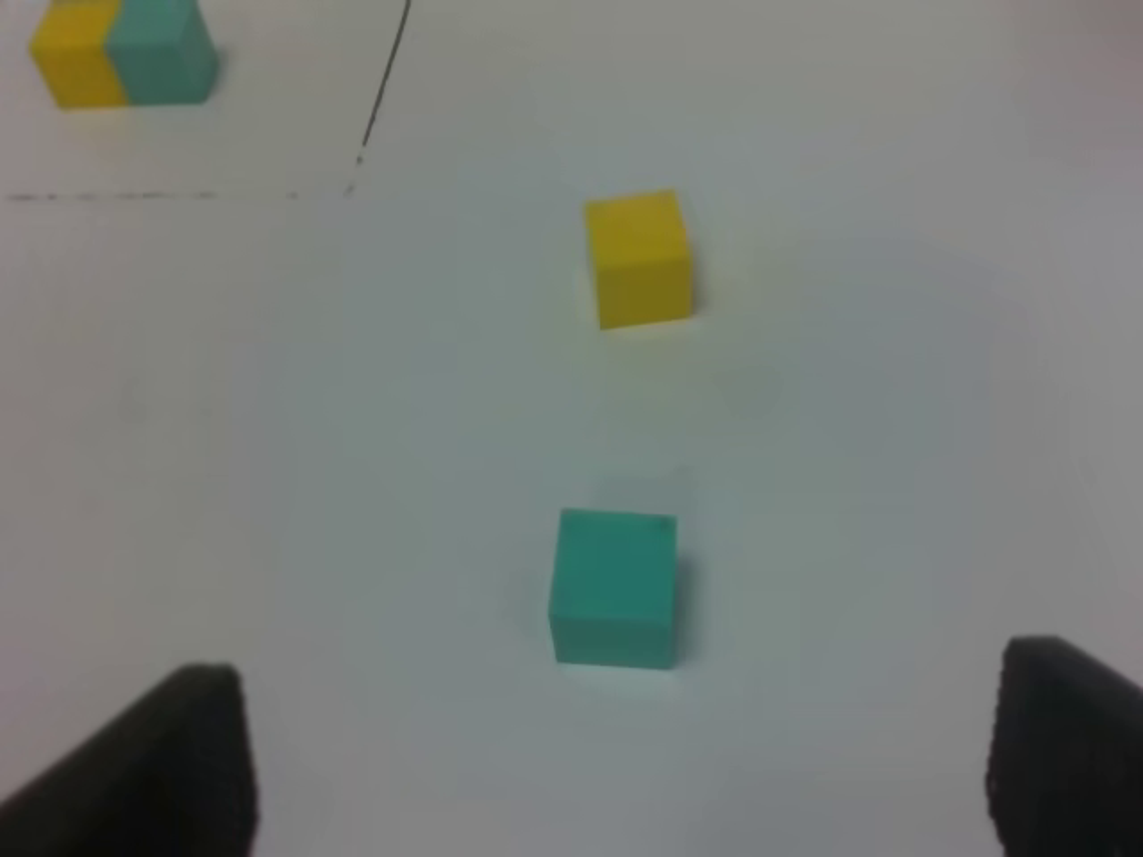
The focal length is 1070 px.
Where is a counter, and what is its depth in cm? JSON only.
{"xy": [874, 447], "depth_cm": 42.7}
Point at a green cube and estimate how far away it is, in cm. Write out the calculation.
Pixel: (615, 584)
Edge pixels: (611, 664), (614, 510)
Apparent size = sqrt((614 - 611)^2 + (664 - 510)^2) = 154 px
Real size: about 5.2 cm
Depth = focal length * real size / apparent size = 1070 * 5.2 / 154 = 36.1 cm
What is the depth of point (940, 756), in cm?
34.9
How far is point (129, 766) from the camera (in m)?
0.096
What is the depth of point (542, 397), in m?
0.452
